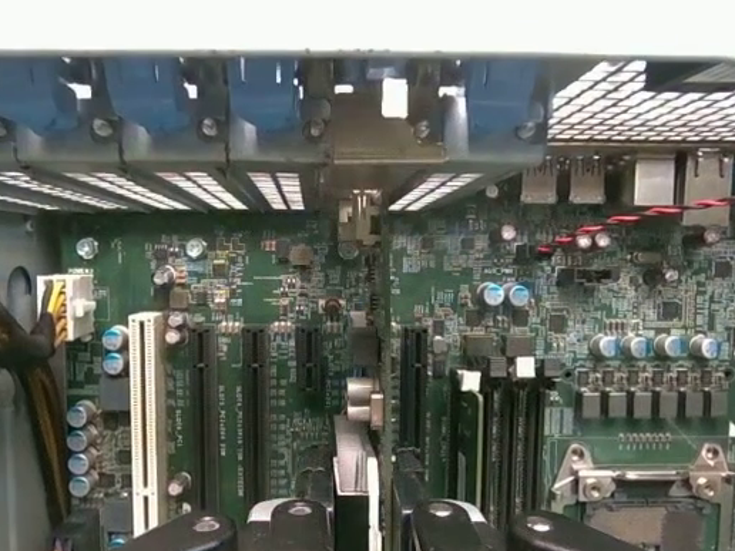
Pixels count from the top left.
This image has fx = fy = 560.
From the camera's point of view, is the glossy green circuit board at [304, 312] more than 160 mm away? yes
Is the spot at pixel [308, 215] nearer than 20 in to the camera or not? yes
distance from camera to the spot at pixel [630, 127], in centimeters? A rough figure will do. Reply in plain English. The distance between the lens and the spot at pixel [630, 127] is 17 cm.
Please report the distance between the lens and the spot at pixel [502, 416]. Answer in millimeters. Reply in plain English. Seen from the camera, the spot at pixel [502, 416] lies at a depth of 221 mm.
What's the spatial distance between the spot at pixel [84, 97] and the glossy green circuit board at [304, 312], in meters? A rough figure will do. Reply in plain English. distance from the spot at pixel [84, 97] to the glossy green circuit board at [304, 312] is roughly 0.13 m
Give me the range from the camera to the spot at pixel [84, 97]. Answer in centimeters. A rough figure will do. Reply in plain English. The spot at pixel [84, 97] has a depth from the camera of 10 cm.
